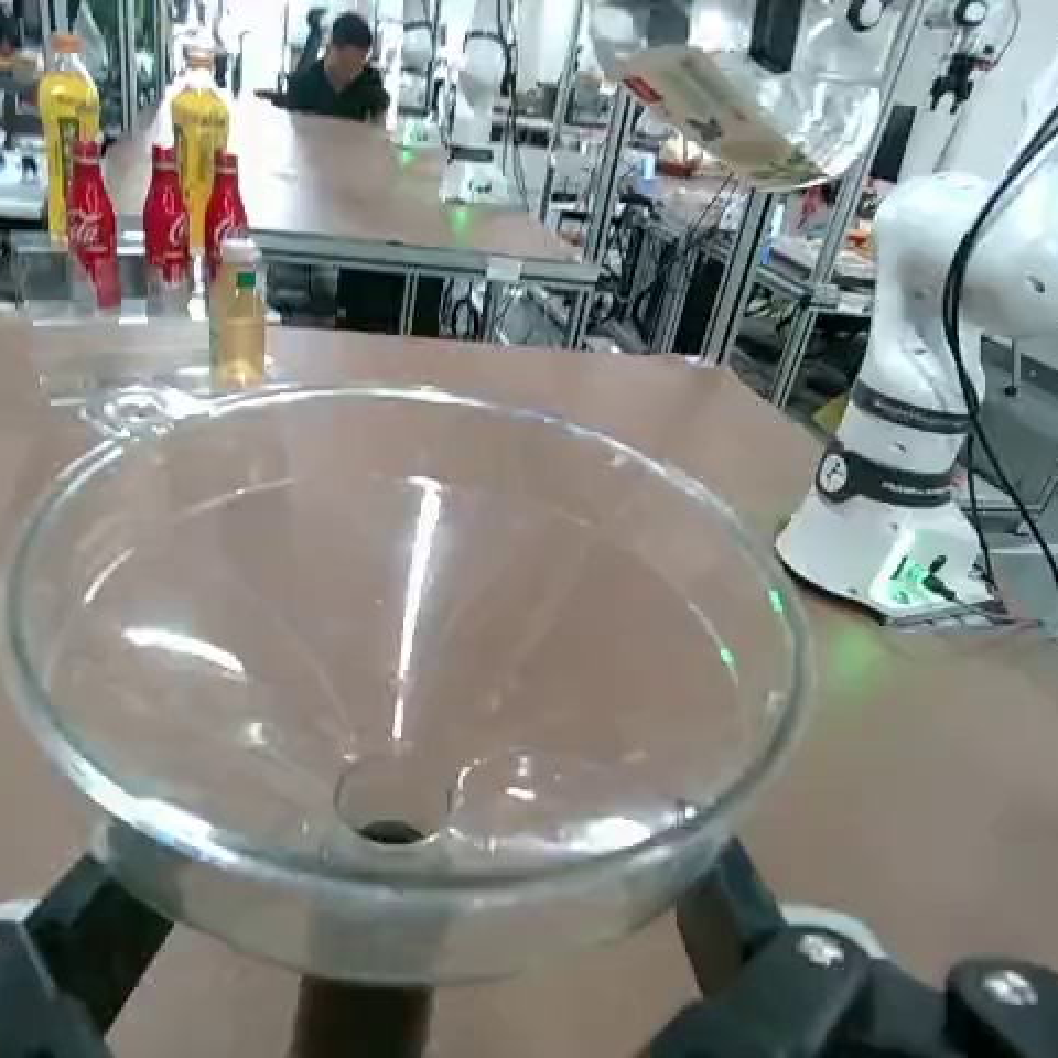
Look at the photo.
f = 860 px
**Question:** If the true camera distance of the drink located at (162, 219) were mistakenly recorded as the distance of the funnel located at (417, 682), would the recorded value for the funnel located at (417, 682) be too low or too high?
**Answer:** Too high

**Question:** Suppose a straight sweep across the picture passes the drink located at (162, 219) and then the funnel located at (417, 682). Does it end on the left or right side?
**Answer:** Right

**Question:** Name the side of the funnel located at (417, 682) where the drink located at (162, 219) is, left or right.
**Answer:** Left

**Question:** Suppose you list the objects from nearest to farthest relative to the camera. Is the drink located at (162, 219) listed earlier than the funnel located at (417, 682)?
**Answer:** No

